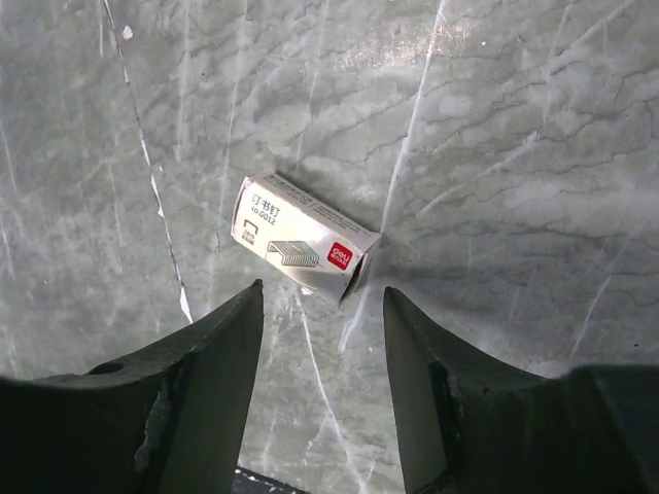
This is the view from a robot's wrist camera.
So how far away from us is the spot at (204, 479) in this picture, in m? Number only.
0.086

How long would a straight line from the spot at (611, 130) to the spot at (533, 465) be, in m? Number only.
0.107

Depth of the spot at (533, 465) from the viewer, in m? Number only.
0.042

Of the two, the spot at (611, 130) and the spot at (385, 132), which is closest to the camera?
spot at (611, 130)

Need depth of the spot at (85, 289) from the camera. [m] Number only.
0.275

